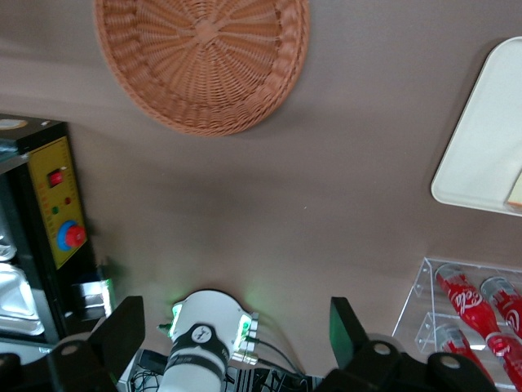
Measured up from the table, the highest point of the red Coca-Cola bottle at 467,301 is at 14.3 cm.
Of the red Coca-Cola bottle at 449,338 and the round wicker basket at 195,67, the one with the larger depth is the red Coca-Cola bottle.
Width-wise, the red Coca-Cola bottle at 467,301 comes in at 5.2 cm.
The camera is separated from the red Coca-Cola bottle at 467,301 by 54.4 cm.
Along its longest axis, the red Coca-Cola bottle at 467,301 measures 14.3 cm.
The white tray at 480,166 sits 52.9 cm from the camera.
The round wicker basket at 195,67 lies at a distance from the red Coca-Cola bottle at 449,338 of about 64.5 cm.
